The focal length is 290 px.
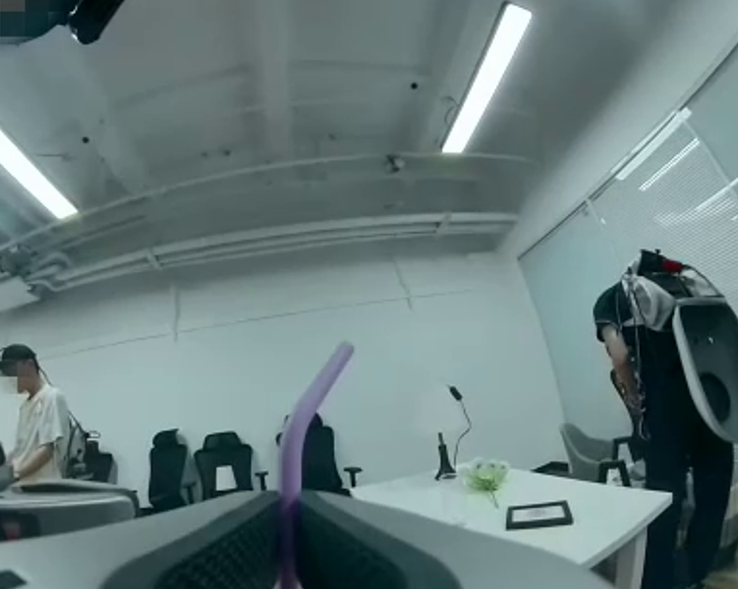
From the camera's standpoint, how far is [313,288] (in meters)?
3.071

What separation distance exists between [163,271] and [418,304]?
288.3cm

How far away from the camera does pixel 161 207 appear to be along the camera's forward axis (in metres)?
2.475

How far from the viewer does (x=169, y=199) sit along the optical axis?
2.538 metres

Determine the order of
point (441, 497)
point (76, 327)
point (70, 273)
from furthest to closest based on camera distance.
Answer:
point (76, 327)
point (70, 273)
point (441, 497)

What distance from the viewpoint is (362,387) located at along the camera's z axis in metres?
2.716

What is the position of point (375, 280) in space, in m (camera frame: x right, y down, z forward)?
(0.076, -0.149, 3.266)

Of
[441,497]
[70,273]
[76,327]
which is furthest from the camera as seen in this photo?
[76,327]

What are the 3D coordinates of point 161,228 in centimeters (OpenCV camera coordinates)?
(-228.6, -85.1, 280.3)

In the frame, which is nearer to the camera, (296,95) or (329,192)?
(296,95)

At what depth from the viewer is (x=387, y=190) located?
3.612m

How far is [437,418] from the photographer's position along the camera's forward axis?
107.7cm

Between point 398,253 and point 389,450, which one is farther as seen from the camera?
point 398,253

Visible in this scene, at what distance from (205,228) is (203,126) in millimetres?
1101

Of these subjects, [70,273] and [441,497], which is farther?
[70,273]

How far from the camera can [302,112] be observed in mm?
2711

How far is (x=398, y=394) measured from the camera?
2.760 m

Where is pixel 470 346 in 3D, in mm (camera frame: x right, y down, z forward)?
(1104, 532, 3143)

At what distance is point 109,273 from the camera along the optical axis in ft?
7.222

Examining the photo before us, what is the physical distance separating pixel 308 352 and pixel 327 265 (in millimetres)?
1014

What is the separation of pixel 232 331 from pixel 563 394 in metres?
3.540

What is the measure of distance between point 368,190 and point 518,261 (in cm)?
195.1

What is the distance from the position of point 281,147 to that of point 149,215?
1516 millimetres
